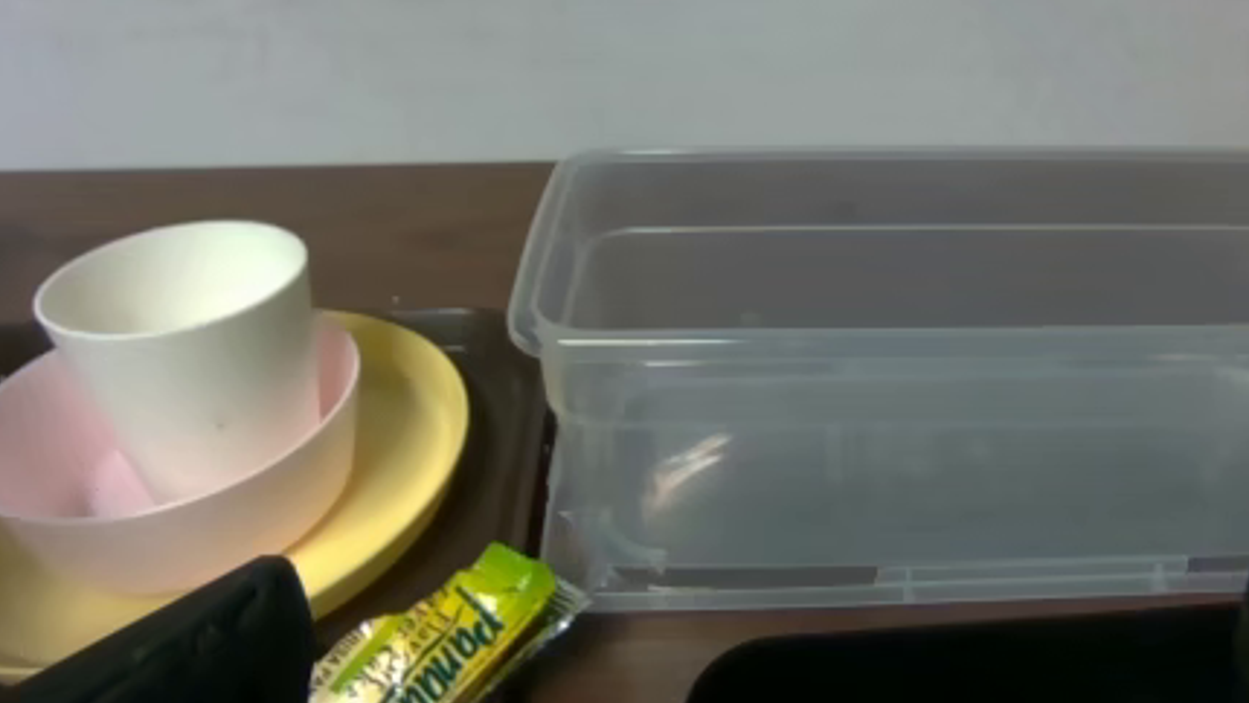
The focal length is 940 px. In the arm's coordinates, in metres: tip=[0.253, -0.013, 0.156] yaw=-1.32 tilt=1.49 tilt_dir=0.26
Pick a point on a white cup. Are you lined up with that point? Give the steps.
White cup: pixel (213, 338)
Spot straight below the gripper: below the image
Gap right in the image ~ -0.166 m
Gap up in the image ~ 0.171 m
Image right, in the arm's axes = (cos(yaw), sin(yaw)) = (cos(-1.32), sin(-1.32)) = (0.248, -0.969)
Image up, in the arm's axes = (-sin(yaw), cos(yaw)) = (0.969, 0.248)
Move = gap right * image right + gap up * image up = -0.166 * (0.248, -0.969) + 0.171 * (0.969, 0.248) = (0.125, 0.203) m
New position = tip + move = (0.253, -0.013) + (0.125, 0.203) = (0.378, 0.190) m
Distance to move = sqrt(0.125**2 + 0.203**2) = 0.238 m
Lined up (within 0.02 m)? 0.238 >= 0.02, so no
